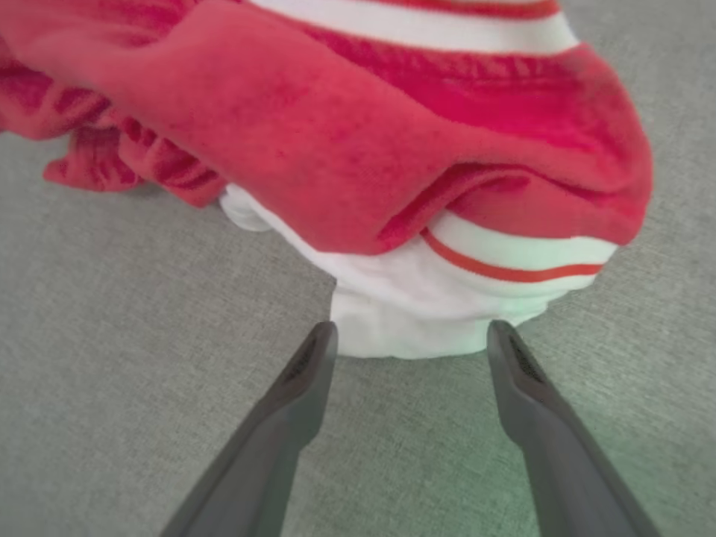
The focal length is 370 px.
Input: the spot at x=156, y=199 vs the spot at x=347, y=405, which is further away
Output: the spot at x=156, y=199
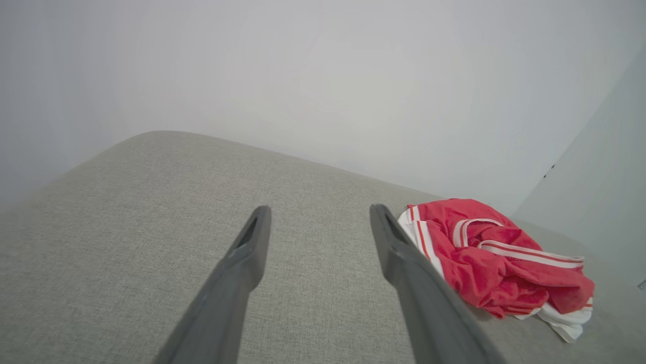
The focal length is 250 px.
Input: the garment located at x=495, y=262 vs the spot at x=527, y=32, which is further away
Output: the spot at x=527, y=32
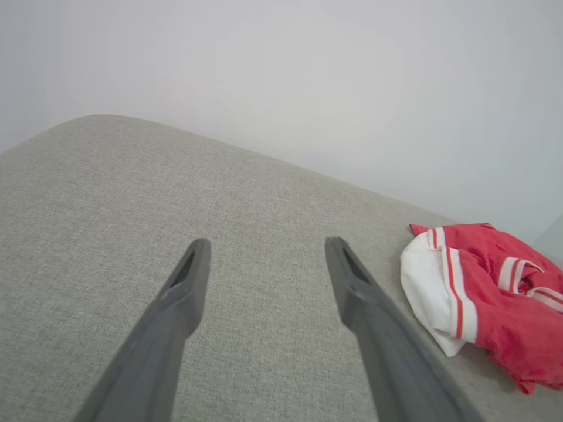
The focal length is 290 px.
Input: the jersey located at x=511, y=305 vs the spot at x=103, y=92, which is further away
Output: the spot at x=103, y=92
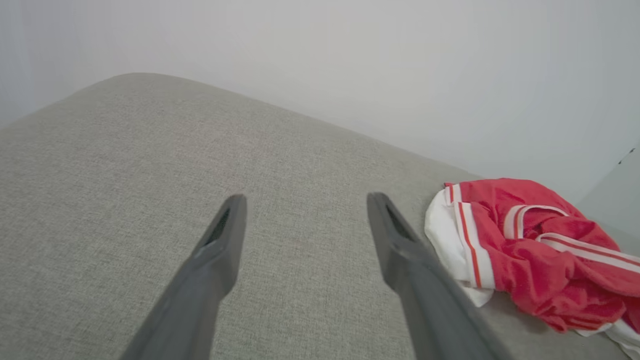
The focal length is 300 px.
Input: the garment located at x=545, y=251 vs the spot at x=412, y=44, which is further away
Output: the spot at x=412, y=44
